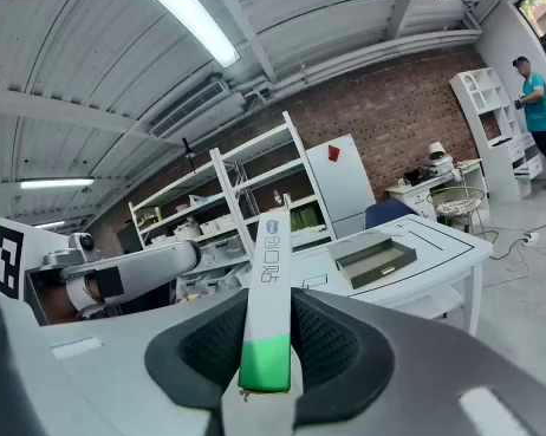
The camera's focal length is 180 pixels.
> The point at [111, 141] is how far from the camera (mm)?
2066 millimetres
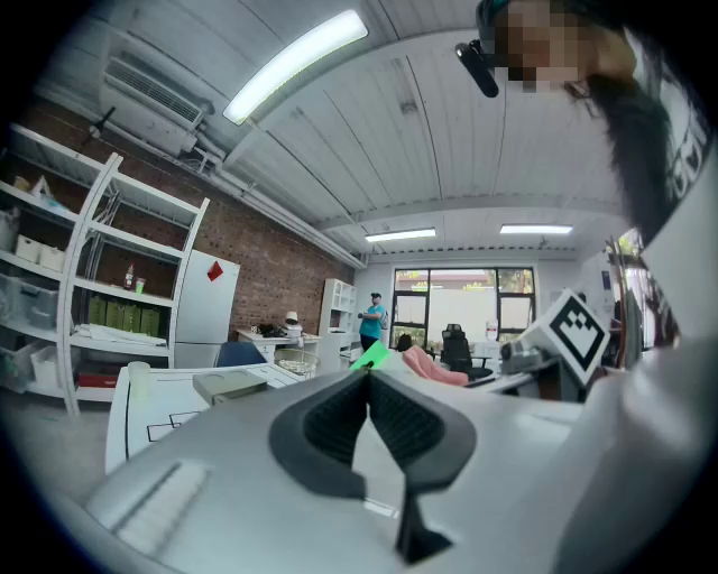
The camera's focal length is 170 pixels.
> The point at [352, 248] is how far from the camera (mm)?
4380 millimetres
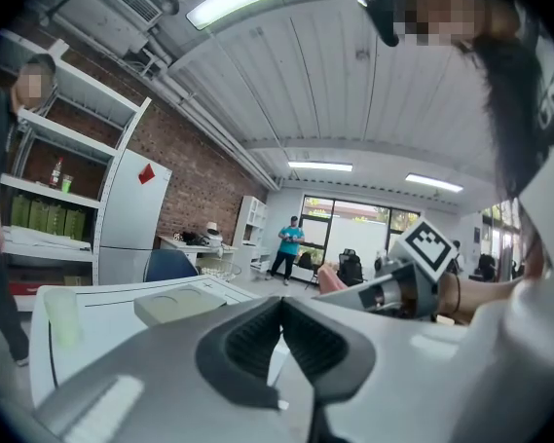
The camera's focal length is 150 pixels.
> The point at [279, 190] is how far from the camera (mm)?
4590 millimetres
